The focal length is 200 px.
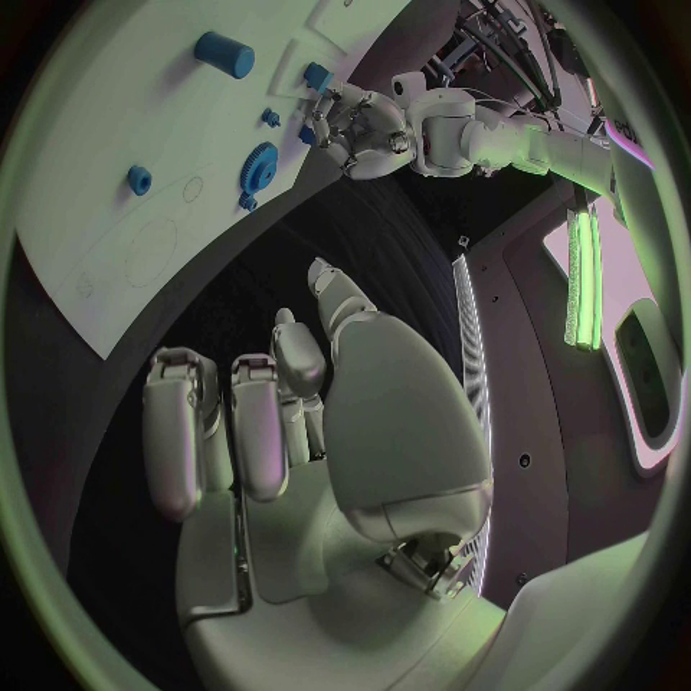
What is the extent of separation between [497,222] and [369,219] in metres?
2.546

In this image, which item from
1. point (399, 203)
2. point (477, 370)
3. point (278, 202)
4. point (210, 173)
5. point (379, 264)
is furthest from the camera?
point (399, 203)

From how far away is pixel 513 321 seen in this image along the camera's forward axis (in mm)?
1447

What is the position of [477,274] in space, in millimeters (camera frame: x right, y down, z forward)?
(1896, -785, 2220)

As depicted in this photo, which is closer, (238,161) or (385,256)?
(238,161)

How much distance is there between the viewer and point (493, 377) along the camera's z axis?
140.2 centimetres

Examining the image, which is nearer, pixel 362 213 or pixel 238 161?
pixel 238 161

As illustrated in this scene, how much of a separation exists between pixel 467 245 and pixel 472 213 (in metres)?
0.414

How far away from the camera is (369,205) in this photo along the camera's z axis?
4.627 feet

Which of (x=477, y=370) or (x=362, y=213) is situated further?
(x=477, y=370)

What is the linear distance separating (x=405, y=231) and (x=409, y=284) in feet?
2.277

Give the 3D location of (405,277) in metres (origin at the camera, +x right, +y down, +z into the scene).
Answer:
(0.497, -0.417, 1.401)

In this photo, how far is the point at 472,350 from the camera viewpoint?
172.2 cm

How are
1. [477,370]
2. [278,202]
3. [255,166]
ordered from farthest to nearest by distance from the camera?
[477,370] → [278,202] → [255,166]

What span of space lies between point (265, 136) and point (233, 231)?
5.81 inches

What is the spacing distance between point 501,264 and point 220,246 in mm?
2871

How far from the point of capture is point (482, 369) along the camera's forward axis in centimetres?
153.8

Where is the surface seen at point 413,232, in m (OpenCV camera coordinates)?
(0.848, -1.040, 1.997)

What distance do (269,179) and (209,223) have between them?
0.093 meters

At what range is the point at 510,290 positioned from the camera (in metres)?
1.620

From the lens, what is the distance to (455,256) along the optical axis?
8.628 feet

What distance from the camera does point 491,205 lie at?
2.112 meters

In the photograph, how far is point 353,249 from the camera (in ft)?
3.402
